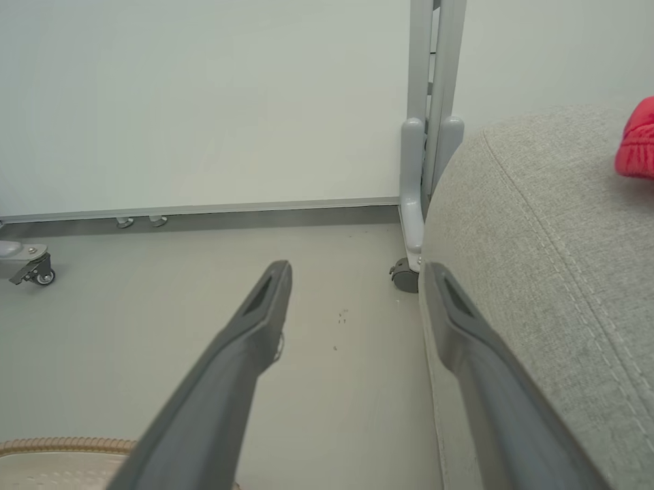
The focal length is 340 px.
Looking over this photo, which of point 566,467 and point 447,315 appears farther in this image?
point 447,315

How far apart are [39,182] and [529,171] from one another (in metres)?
0.895

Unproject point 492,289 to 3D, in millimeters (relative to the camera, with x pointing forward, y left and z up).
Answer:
(198, -101, -27)

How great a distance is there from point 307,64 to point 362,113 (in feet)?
0.390

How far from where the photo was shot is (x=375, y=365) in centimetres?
47.9

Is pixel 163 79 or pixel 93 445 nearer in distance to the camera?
pixel 93 445

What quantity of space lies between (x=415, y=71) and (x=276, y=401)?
21.28 inches

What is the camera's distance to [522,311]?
171mm

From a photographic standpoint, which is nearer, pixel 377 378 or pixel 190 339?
pixel 377 378

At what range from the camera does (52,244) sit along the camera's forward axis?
815mm

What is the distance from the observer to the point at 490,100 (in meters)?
0.537

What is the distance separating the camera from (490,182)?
24.8cm

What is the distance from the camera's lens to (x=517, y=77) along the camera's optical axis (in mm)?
510

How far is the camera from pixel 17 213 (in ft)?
2.533

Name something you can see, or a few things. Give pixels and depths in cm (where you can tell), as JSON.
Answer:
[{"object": "fabric sofa cushion", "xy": [591, 271], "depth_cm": 15.1}, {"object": "plain grey floor", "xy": [114, 305], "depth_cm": 63.8}, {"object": "bare white wall", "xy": [181, 101], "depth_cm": 58.6}, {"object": "metal skirting strip", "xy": [216, 214]}]

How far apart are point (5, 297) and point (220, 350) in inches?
34.93

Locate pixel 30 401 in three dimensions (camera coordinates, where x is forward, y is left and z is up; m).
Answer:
(0.507, 0.447, -0.237)

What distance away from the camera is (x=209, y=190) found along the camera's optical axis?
2.283ft
